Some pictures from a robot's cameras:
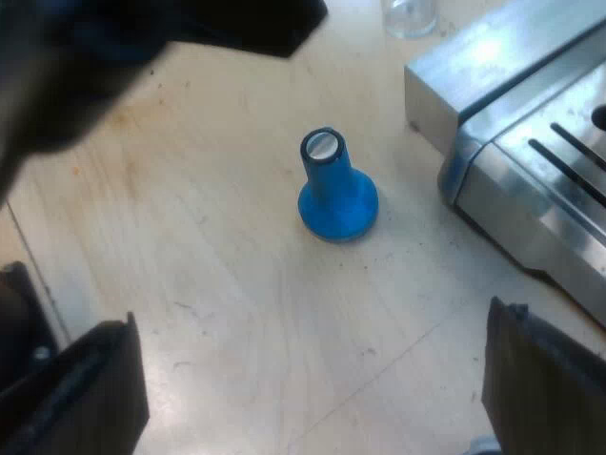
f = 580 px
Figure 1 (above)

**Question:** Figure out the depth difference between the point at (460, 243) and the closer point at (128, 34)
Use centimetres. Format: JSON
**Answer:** {"answer_cm": 20}

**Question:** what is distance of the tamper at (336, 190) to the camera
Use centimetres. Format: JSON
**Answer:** {"answer_cm": 33}

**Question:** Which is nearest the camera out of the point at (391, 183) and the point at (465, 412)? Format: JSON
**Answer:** {"answer": "point at (465, 412)"}

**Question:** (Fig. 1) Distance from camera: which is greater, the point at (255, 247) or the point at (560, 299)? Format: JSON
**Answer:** {"answer": "point at (255, 247)"}

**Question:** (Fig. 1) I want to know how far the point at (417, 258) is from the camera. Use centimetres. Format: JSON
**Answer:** {"answer_cm": 35}

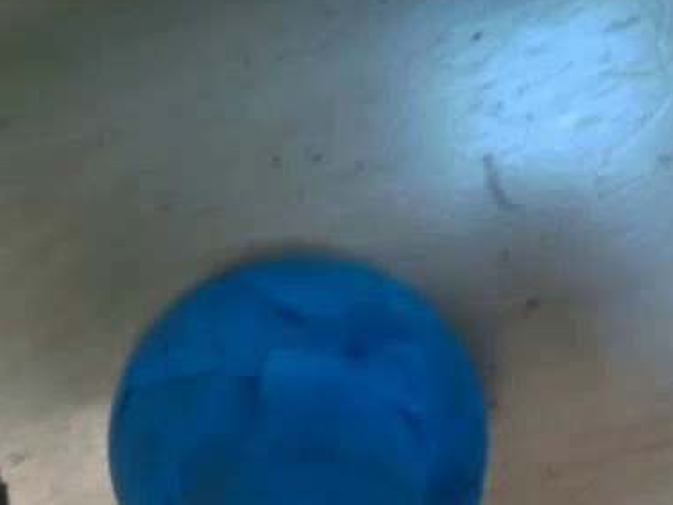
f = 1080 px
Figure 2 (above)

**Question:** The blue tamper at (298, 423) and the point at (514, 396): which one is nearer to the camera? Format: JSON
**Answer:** {"answer": "blue tamper at (298, 423)"}

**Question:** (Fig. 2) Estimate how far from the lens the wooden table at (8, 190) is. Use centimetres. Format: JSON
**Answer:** {"answer_cm": 14}

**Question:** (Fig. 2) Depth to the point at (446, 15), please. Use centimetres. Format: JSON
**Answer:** {"answer_cm": 14}

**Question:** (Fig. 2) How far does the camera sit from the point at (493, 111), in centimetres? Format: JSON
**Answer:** {"answer_cm": 14}

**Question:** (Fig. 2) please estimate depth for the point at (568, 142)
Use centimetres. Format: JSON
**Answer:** {"answer_cm": 14}

